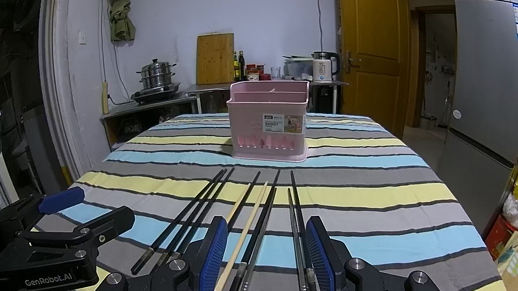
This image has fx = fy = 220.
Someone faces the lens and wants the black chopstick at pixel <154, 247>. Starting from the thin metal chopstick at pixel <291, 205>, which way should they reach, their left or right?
right
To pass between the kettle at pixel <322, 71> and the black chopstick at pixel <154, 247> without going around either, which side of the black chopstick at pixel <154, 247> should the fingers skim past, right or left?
right
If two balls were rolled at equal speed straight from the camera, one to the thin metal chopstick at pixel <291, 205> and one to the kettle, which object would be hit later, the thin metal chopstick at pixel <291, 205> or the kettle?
the kettle
